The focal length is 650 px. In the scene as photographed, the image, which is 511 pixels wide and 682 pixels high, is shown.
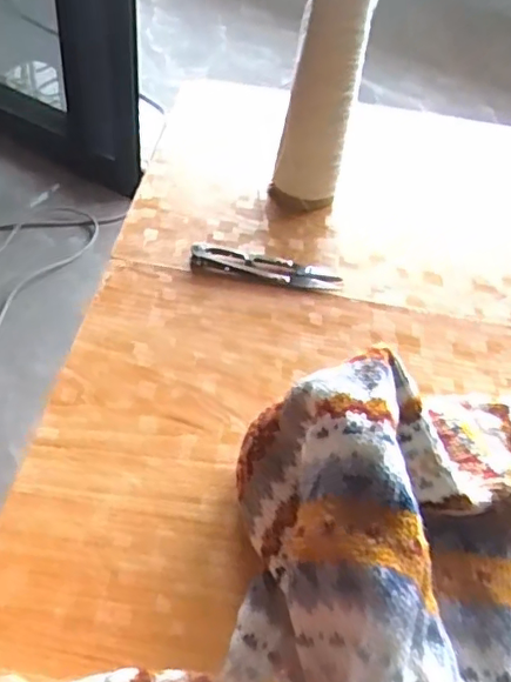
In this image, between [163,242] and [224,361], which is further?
[163,242]

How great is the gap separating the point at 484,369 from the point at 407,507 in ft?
0.675

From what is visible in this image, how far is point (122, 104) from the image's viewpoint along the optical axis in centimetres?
132.1

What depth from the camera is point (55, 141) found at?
1412 mm

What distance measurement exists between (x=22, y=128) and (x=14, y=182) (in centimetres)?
16.4

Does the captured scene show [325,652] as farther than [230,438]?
No

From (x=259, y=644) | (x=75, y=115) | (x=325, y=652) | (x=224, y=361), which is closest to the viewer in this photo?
(x=325, y=652)

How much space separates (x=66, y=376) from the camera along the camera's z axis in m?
0.376

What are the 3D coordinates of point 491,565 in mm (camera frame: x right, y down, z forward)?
(105, 99, 296)

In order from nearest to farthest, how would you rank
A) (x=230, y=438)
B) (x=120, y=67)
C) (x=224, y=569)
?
(x=224, y=569), (x=230, y=438), (x=120, y=67)

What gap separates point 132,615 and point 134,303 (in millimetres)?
195

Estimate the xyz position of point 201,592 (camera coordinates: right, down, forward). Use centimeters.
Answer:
(-2.5, 11.6, 30.3)

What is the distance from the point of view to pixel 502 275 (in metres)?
0.680

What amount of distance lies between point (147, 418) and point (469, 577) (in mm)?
182

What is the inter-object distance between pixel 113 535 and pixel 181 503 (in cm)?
3.7

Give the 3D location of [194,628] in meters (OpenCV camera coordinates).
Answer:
(-0.027, 0.127, 0.291)

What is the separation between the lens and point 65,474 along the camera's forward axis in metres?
0.335

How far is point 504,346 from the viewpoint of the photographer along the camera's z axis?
42.7 centimetres

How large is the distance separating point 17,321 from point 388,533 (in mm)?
941

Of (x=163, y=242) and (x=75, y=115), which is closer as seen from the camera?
(x=163, y=242)

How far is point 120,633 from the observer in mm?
288

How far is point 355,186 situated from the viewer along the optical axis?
648mm

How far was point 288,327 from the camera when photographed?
42.2 cm
